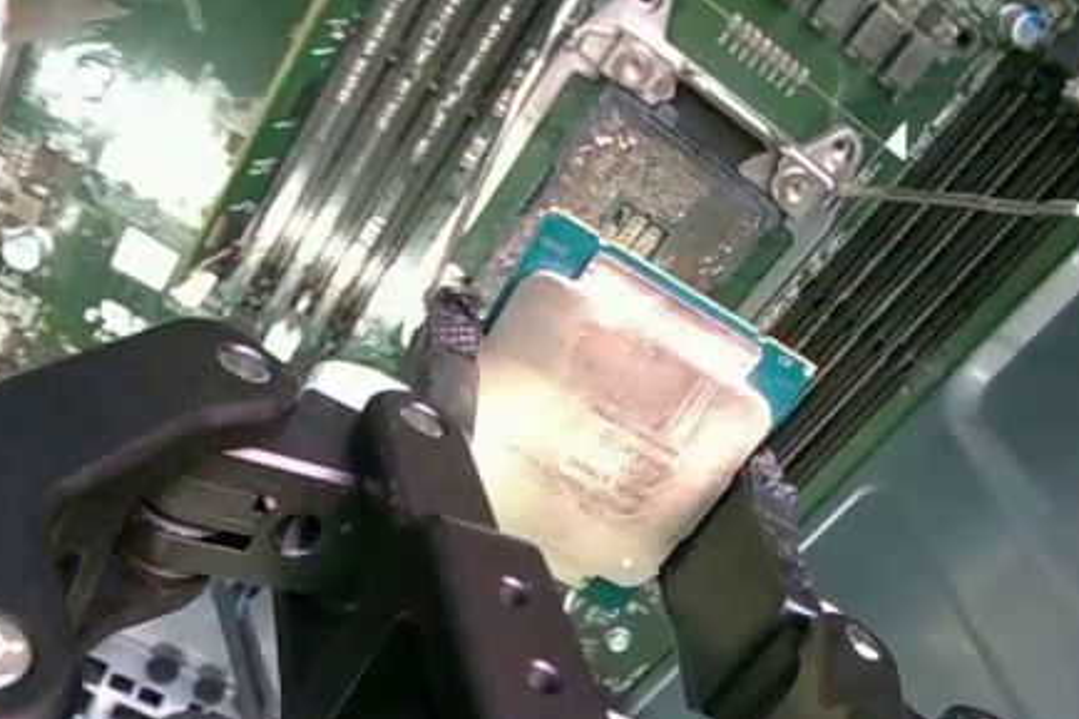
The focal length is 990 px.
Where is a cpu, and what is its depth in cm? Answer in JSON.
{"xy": [625, 409], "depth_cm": 14.1}
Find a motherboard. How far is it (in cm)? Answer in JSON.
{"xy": [185, 155], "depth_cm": 22.8}
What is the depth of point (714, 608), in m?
0.141
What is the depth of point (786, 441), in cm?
26.6
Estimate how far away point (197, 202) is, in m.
0.234
